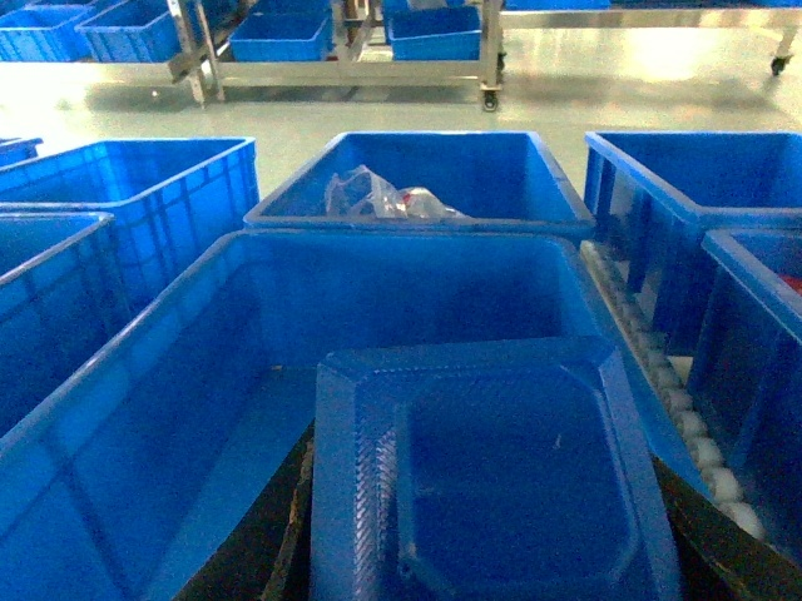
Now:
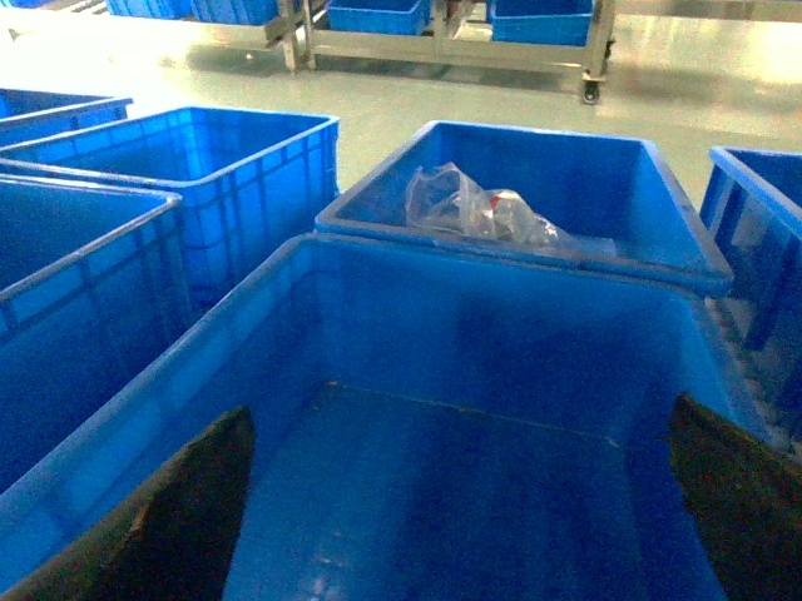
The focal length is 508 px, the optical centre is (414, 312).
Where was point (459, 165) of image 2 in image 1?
[370, 167]
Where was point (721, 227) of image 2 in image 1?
[600, 200]
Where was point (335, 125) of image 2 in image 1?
[251, 145]
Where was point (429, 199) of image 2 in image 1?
[347, 202]
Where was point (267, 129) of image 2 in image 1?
[185, 156]
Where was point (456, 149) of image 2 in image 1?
[367, 155]
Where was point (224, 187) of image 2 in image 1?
[153, 205]
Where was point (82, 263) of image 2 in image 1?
[26, 277]
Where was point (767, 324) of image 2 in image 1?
[641, 269]
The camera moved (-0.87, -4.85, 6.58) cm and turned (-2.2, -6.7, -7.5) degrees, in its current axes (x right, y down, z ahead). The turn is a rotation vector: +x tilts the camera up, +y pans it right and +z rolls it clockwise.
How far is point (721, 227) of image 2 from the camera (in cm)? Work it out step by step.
Same point in image 1: (600, 200)
Lens distortion: small
Corrected for the turn = (600, 200) rotated by (2.2, 6.7, 7.5) degrees = (688, 204)
Parallax in x = 688 − 721 = -33 px
Pixels from centre = 688 − 414 = 274 px
Depth = (focal length × move right − pixels from centre × move ahead) / parallax = (508 × (-0.87) − 274 × 6.58) / (-33) = (-441.96 − 1802.92) / (-33) = -2244.88 / (-33) = 68.0 cm
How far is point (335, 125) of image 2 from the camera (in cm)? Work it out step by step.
Same point in image 1: (251, 145)
Lens distortion: small
Corrected for the turn = (251, 145) rotated by (2.2, 6.7, 7.5) degrees = (336, 112)
Parallax in y = 112 − 125 = -13 px
Pixels from centre = 112 − 312 = -200 px
Depth = (focal length × move down − pixels from centre × move ahead) / parallax = (508 × (-4.85) − (-200) × 6.58) / (-13) = (-2463.8 − (-1316)) / (-13) = -1147.8 / (-13) = 88.3 cm
